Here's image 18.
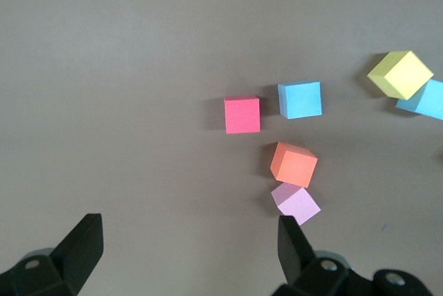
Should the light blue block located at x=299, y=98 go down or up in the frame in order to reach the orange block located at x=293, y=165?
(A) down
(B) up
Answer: A
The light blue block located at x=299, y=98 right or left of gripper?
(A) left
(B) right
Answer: B
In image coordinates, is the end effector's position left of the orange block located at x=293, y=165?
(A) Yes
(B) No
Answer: A
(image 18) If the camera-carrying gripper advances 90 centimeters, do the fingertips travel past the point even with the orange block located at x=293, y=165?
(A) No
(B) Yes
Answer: B
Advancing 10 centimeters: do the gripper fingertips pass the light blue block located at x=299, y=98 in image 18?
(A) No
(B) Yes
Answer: A
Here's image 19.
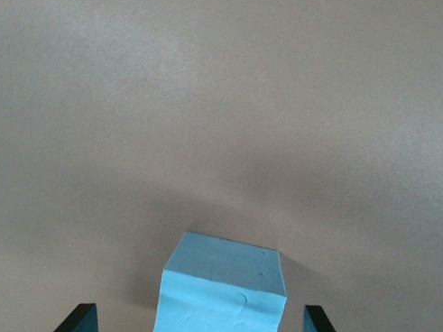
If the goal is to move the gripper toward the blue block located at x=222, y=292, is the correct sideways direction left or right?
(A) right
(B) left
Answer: A
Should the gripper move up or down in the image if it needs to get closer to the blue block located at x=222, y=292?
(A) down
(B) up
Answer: B
